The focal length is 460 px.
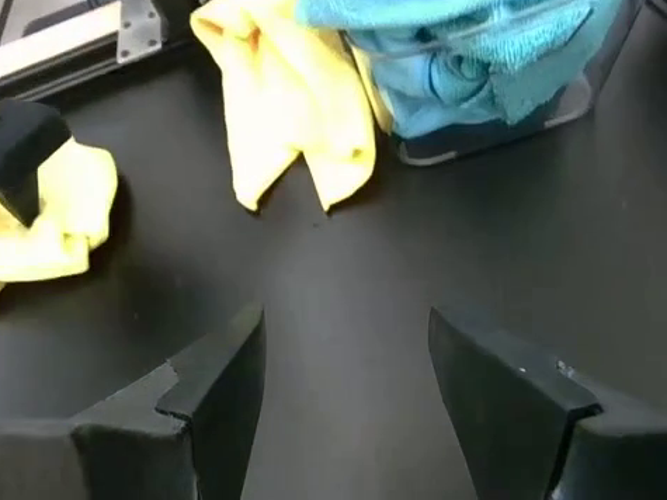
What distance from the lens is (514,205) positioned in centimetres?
29.9

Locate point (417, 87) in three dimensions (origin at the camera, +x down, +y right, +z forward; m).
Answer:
(-0.100, 0.052, 0.284)

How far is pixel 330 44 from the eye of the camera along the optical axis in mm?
346

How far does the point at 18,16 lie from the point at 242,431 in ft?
11.011

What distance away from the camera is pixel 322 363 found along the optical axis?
0.897 ft

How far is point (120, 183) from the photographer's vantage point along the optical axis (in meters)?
0.395

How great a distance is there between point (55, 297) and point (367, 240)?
24.9cm

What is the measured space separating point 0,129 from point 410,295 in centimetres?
26.6

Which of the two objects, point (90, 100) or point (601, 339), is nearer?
point (601, 339)

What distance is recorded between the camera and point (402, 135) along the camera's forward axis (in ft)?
1.056

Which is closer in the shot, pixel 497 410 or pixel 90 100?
pixel 497 410

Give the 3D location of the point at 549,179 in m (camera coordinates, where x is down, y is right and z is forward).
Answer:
(-0.046, 0.141, 0.303)

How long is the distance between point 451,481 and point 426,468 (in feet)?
0.043

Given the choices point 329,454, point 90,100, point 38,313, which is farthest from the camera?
point 90,100

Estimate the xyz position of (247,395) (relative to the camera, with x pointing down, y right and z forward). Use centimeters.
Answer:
(2.7, -1.6, 8.5)

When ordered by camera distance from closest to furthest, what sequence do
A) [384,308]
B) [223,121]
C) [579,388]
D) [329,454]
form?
[579,388] → [329,454] → [384,308] → [223,121]

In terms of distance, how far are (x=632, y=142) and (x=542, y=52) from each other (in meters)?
0.104

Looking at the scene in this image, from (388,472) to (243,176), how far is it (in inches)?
8.89

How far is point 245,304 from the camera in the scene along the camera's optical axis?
30.6 centimetres

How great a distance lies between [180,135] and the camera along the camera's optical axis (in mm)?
409

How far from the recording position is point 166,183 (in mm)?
381

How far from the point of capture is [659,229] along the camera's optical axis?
0.270 meters

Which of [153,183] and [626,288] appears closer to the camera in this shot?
[626,288]
